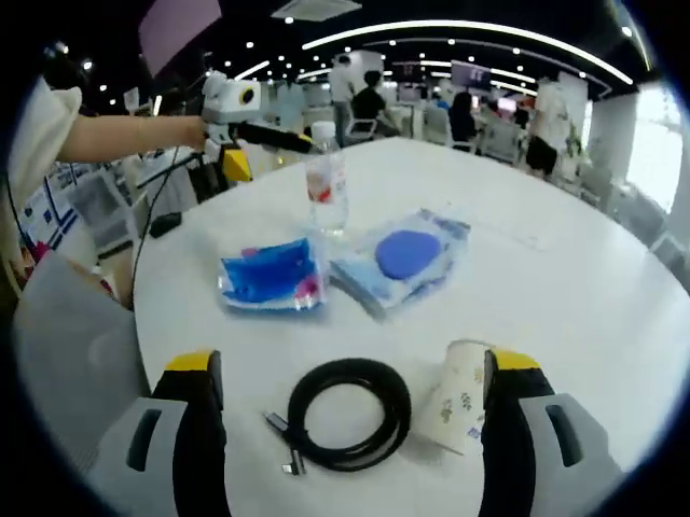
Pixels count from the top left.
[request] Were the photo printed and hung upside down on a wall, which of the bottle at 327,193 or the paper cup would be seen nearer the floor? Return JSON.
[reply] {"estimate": "the bottle"}
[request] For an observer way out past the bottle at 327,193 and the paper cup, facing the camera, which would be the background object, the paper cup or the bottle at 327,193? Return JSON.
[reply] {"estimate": "the paper cup"}
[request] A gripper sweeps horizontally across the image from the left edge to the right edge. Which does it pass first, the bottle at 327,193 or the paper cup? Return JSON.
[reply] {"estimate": "the bottle"}
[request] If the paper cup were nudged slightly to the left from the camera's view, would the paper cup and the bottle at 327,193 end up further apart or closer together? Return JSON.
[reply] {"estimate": "closer together"}
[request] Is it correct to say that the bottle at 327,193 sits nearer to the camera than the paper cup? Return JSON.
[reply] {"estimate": "no"}
